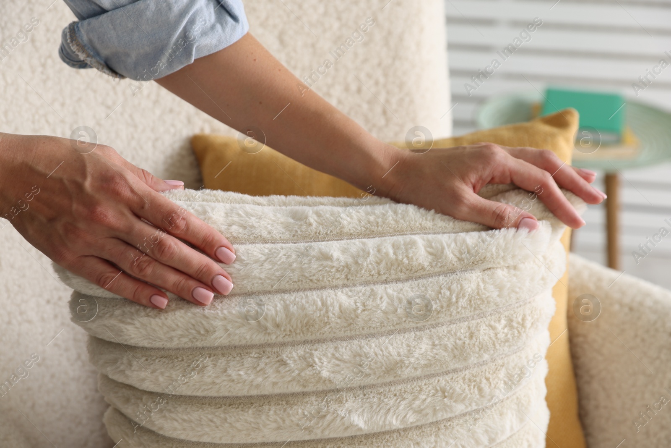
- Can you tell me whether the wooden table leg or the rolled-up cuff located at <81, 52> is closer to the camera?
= rolled-up cuff
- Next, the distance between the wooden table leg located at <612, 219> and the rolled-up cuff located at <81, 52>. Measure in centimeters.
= 98.0
